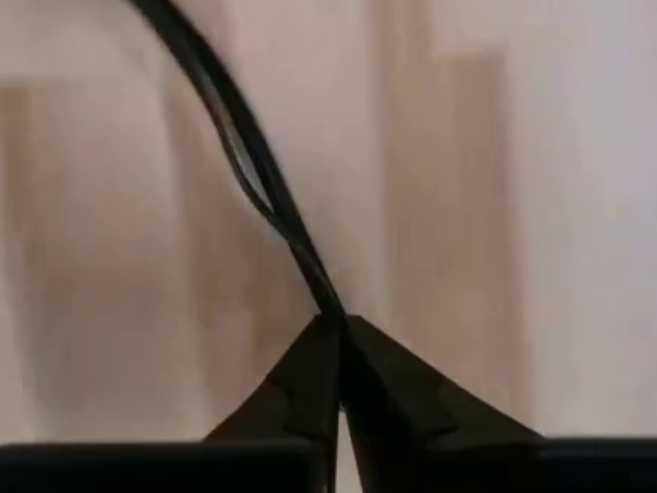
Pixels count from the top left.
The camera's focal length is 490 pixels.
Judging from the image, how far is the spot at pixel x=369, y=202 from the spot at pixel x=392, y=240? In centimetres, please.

1

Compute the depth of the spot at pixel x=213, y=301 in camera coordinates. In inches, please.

4

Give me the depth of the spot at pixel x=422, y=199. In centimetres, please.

10

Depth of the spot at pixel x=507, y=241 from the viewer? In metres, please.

0.10

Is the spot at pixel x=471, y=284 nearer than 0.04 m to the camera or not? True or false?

false

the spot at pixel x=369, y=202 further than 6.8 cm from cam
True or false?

true

